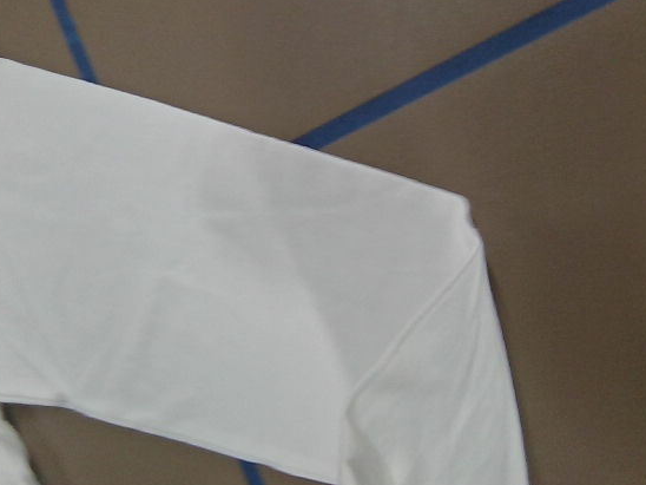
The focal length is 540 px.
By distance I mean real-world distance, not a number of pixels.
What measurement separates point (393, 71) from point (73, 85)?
6.99 inches

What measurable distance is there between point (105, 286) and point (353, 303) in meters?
0.143

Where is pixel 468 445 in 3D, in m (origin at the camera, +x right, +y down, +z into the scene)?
(0.064, 0.090, 0.243)

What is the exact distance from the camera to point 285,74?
0.265 metres

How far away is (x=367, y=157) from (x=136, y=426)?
0.198 metres

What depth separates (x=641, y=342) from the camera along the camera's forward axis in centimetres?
23.0

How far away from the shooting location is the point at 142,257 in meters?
0.295

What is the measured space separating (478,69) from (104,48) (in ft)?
0.641

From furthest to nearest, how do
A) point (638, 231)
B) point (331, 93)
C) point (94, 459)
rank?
point (94, 459)
point (331, 93)
point (638, 231)

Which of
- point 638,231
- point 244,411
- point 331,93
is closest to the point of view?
point 638,231

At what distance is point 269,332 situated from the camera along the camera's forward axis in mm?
279

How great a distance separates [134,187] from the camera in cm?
29.2

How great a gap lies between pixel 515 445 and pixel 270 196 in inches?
6.34

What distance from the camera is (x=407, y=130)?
251 mm

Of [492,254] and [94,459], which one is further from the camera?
[94,459]

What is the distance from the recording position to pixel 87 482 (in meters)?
0.318

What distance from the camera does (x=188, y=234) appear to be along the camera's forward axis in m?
0.285

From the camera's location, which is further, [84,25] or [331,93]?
[84,25]

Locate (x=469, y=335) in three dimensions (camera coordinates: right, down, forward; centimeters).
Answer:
(6.5, 4.2, 24.5)

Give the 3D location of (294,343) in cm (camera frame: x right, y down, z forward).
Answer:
(-1.5, 5.1, 27.5)

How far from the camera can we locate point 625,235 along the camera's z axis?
0.230 meters

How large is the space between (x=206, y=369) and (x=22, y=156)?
0.165 m

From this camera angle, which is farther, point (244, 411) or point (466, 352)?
point (244, 411)
